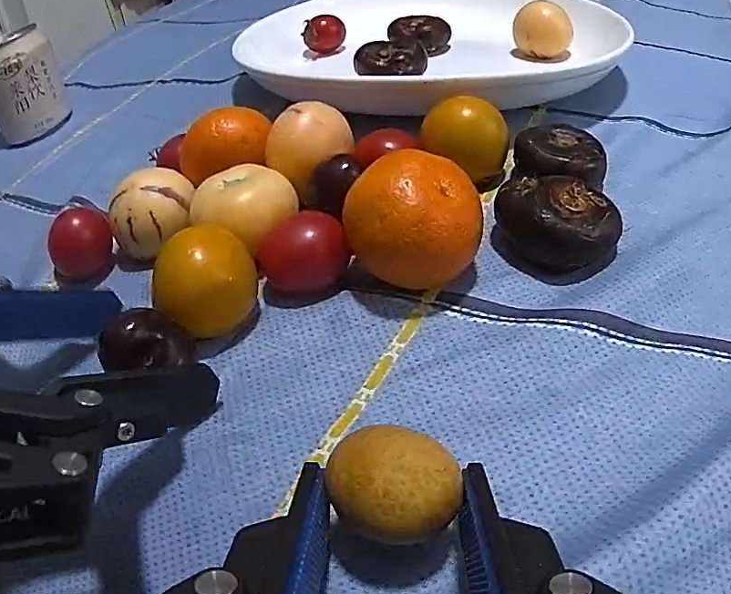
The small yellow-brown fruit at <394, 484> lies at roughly 10.7 centimetres from the camera.
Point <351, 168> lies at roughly 20.8 centimetres from the camera.
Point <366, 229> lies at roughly 17.9 centimetres from the camera.
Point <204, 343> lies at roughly 18.9 centimetres from the camera.
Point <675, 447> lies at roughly 13.1 centimetres from the camera.
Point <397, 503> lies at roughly 10.6 centimetres from the camera.
